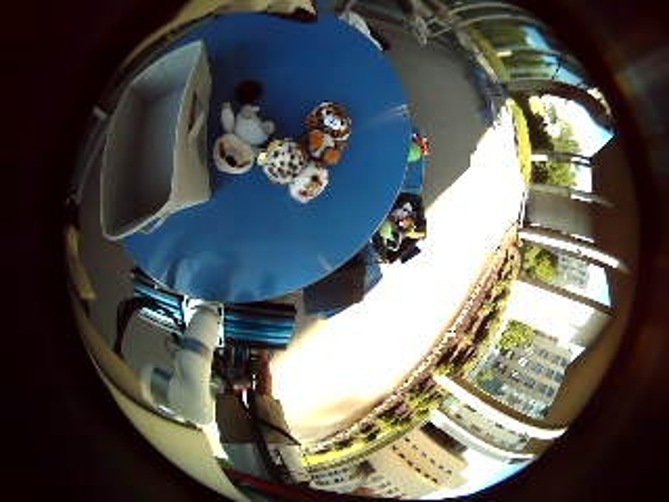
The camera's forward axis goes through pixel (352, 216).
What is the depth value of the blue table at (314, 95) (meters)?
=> 0.33
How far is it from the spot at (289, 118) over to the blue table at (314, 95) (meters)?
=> 0.10
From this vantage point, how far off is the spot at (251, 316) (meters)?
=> 0.39
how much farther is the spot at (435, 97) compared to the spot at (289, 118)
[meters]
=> 1.23
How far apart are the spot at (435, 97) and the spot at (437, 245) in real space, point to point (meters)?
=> 2.09
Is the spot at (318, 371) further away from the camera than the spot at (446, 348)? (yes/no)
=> No.
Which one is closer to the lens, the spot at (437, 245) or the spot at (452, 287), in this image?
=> spot at (437, 245)
